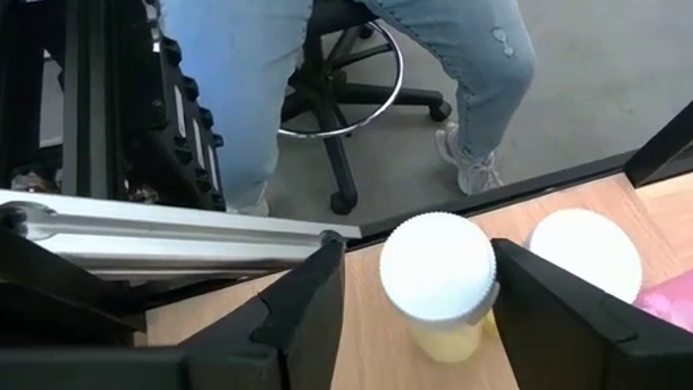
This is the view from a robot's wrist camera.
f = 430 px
What distance is there between the spot at pixel (180, 123) and the spot at pixel (118, 169)?
(1) 4 cm
(2) 10 cm
(3) 16 cm
(4) 6 cm
Answer:
2
between the spot at pixel (81, 48) and the spot at pixel (173, 254) which is further from camera
(1) the spot at pixel (81, 48)
(2) the spot at pixel (173, 254)
Answer:
1
Could you estimate how far the spot at pixel (122, 253) is from the camera?
(1) 25 cm
(2) 48 cm
(3) 13 cm
Answer:
3
Report the depth value at the spot at pixel (577, 28).
(1) 128 cm
(2) 210 cm
Answer:
1
How far apart, point to point, are the spot at pixel (577, 28) and the spot at pixel (95, 155)?
(1) 303 cm
(2) 636 cm
(3) 144 cm
Answer:
3
What's the depth to the spot at pixel (180, 123)?
(1) 58 cm
(2) 110 cm
(3) 31 cm
Answer:
3
How far is the spot at pixel (81, 48) to the spot at pixel (122, 253)?
(1) 35 cm
(2) 17 cm
Answer:
2
